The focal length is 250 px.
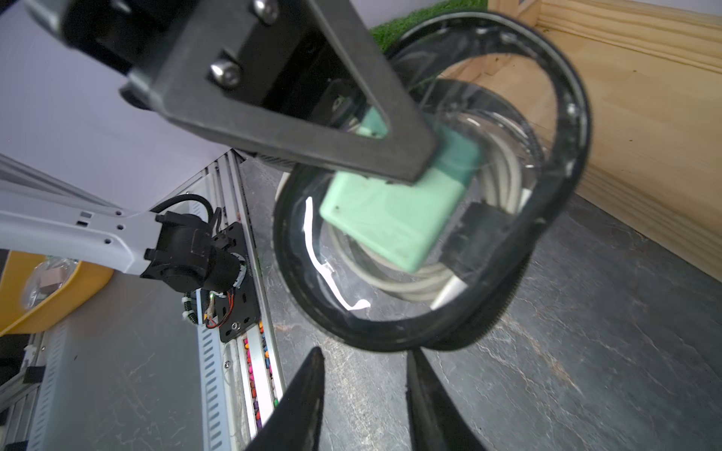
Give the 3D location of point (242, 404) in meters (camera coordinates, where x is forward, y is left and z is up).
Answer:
(0.351, 0.167, -0.241)

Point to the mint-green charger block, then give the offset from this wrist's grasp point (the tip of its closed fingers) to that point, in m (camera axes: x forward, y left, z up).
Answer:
[390,219], offset (-0.012, -0.009, 0.050)

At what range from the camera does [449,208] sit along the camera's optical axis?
0.08 metres

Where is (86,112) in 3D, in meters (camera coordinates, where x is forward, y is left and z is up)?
(0.490, 0.537, 0.192)

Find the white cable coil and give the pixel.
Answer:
(410, 285)

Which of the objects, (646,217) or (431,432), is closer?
(431,432)

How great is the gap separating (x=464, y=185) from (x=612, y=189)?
30.5 cm

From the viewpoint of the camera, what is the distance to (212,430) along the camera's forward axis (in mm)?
351

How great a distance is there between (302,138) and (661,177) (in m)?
0.41

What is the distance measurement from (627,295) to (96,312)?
35.38 inches

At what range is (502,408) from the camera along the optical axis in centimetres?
25.6

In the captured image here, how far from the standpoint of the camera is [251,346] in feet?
1.26

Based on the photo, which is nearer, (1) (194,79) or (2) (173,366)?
(1) (194,79)

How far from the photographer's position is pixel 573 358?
9.97 inches

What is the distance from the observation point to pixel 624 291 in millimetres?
261

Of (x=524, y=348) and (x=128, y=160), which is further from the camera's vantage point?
(x=128, y=160)

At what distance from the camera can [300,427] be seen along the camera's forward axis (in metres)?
0.06

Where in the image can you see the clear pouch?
[565, 118]

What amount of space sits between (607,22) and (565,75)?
19.03 inches

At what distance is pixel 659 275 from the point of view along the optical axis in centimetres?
25.6
